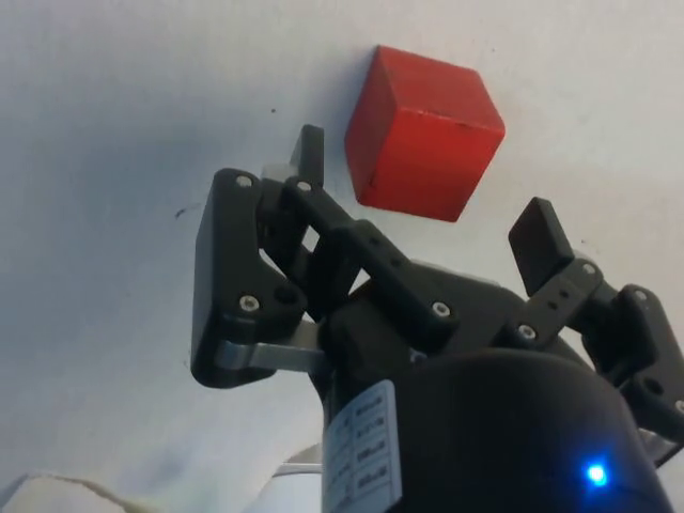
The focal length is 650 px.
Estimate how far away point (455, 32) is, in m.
0.283
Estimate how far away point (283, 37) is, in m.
0.276
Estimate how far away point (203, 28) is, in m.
0.270
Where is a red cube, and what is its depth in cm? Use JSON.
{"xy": [422, 130], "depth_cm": 25.7}
